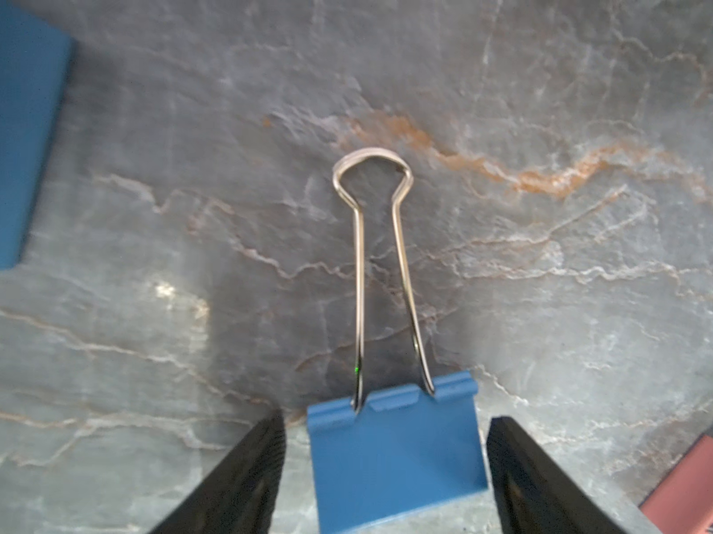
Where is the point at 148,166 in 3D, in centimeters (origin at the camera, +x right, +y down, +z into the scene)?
(-4.9, -2.3, 7.5)

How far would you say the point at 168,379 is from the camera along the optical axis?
3.58 inches

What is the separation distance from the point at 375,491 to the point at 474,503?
0.07 m

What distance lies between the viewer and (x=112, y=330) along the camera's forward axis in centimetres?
8.5

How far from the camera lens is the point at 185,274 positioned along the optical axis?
0.274ft

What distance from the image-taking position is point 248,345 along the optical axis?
3.60 inches

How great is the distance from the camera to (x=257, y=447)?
0.284 ft

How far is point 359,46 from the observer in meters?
0.07

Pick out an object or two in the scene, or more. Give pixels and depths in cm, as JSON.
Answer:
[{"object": "tabletop", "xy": [574, 286], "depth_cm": 10.4}, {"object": "blue binder clip", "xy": [396, 455], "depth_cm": 8.7}]

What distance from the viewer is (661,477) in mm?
145

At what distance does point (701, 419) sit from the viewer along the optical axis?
13.8cm

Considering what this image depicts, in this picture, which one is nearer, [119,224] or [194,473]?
[119,224]

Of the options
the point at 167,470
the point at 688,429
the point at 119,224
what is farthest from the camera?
the point at 688,429

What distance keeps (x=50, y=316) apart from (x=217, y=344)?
39mm

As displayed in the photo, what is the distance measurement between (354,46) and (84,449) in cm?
12.7

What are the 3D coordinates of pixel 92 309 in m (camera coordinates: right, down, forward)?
(-0.067, 0.010, 0.083)

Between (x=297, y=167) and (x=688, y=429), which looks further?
(x=688, y=429)
